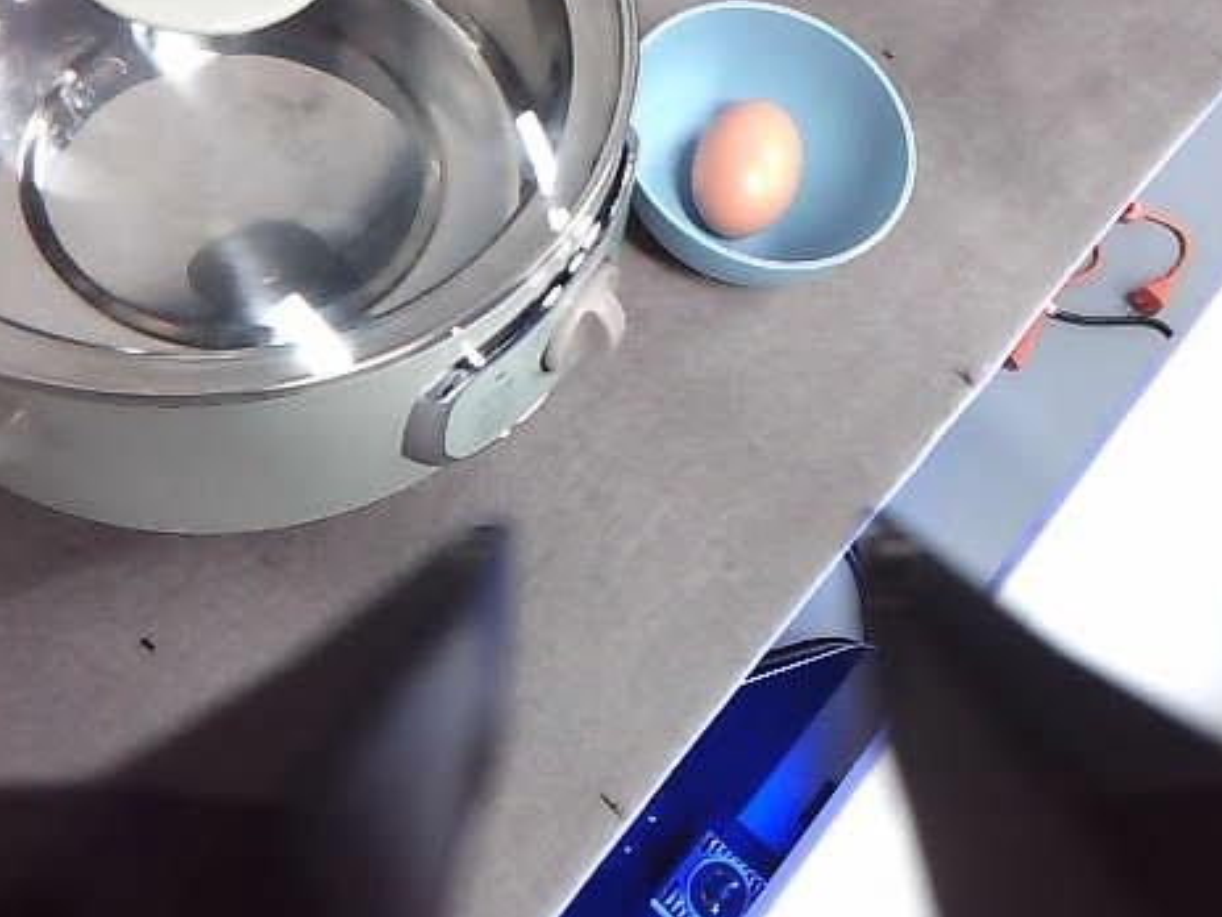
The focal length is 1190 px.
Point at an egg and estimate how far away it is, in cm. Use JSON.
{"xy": [749, 162], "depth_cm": 46.8}
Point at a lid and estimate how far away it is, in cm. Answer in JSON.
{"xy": [291, 138], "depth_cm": 43.0}
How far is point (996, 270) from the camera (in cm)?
51.8
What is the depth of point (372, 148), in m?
0.440
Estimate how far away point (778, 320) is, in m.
0.484
